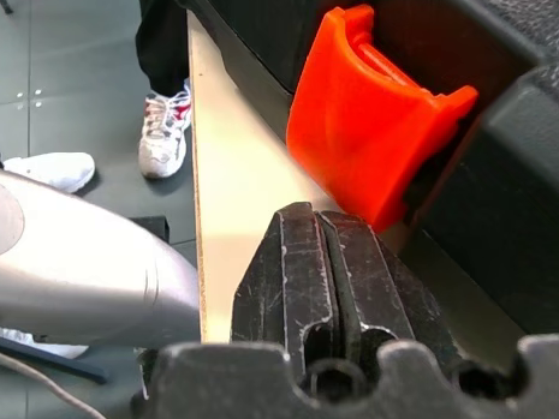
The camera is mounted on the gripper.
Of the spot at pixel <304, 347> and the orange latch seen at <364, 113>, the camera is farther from the orange latch seen at <364, 113>.
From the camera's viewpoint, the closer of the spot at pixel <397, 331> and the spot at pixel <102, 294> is the spot at pixel <397, 331>.
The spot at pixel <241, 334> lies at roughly 6.6 cm from the camera.
